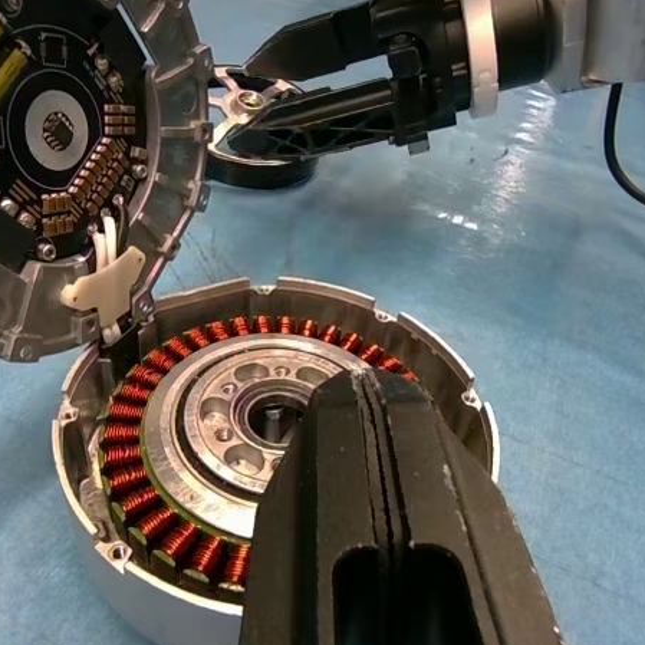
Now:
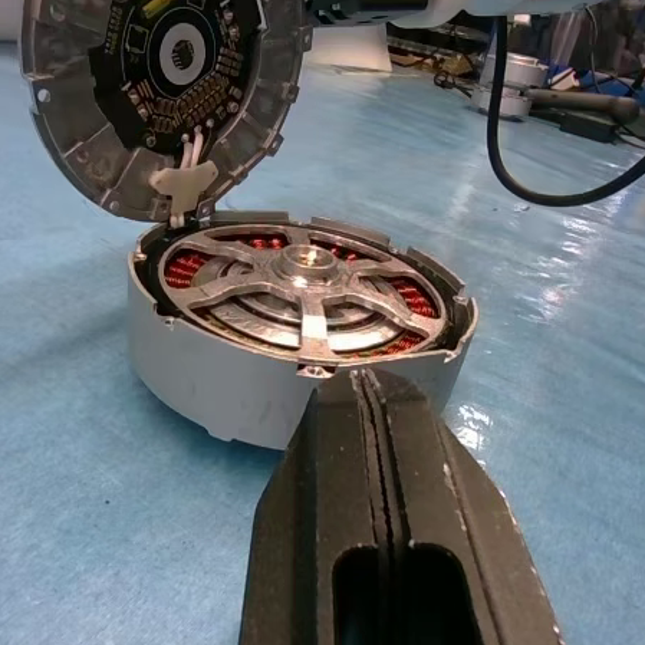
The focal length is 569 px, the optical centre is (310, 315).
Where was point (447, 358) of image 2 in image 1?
hidden
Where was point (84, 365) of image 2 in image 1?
[25, 541]
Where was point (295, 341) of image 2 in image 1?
hidden
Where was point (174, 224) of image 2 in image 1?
[109, 338]
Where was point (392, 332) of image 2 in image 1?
hidden
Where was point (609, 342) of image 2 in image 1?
[617, 350]
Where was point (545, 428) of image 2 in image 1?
[566, 510]
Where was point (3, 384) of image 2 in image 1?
out of view
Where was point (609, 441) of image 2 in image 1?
[636, 513]
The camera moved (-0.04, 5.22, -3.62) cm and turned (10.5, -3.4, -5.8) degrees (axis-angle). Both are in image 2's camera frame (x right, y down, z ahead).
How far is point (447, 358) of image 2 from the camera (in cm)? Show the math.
In image 1: hidden, so can't triangulate
Estimated depth ≈ 13.0 cm
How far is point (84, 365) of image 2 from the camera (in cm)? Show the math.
In image 1: (25, 541)
Lens distortion: small
With the camera's turn undone = (25, 541) rotated by (-10.5, 3.4, 5.8) degrees = (15, 632)
Disparity in y = 632 - 365 = 267 px
Pixels from centre = 632 - 315 = 317 px
Depth = (focal length · move down - pixels from centre · move ahead) / disparity = (569 · 5.22 - 317 · (-3.62)) / 267 = (2970.18 - (-1147.54)) / 267 = 4117.72 / 267 = 15.4 cm
